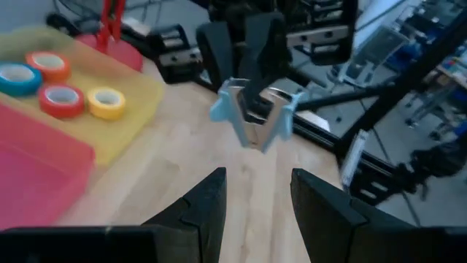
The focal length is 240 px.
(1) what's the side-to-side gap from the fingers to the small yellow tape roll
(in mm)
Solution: 245 mm to the left
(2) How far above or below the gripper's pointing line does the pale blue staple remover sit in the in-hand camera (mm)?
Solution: 2 mm up
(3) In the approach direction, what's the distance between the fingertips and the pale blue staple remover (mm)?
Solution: 49 mm
